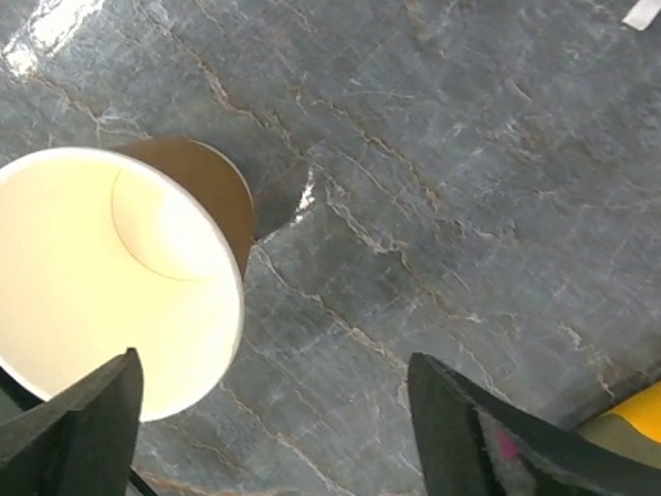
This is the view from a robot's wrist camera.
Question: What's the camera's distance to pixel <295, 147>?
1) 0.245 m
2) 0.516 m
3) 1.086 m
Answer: 1

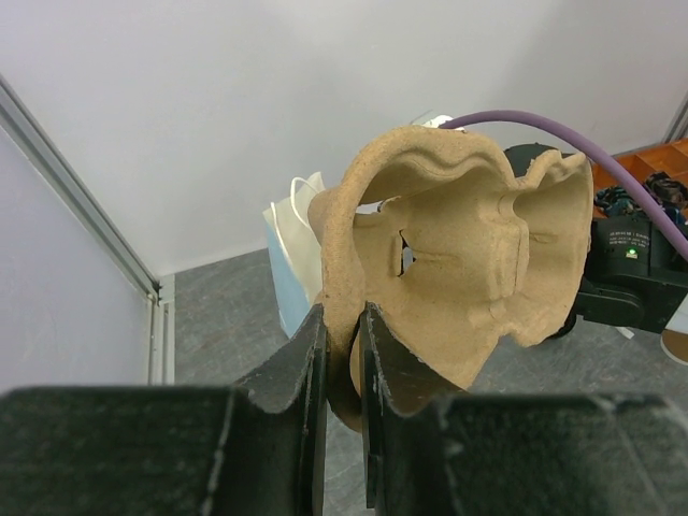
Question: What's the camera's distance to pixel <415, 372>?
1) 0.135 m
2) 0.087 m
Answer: 2

